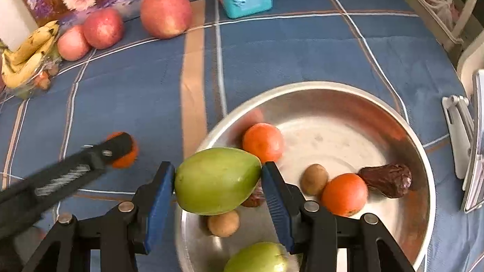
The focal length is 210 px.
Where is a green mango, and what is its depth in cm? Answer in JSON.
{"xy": [217, 180], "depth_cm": 10.4}
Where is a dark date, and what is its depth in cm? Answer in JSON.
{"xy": [388, 180], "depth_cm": 12.6}
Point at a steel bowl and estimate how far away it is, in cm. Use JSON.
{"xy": [320, 91], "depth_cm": 17.6}
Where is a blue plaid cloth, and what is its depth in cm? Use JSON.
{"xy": [286, 55], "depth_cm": 23.0}
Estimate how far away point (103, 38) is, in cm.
30.1
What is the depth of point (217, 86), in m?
0.23
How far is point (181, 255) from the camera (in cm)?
13.6
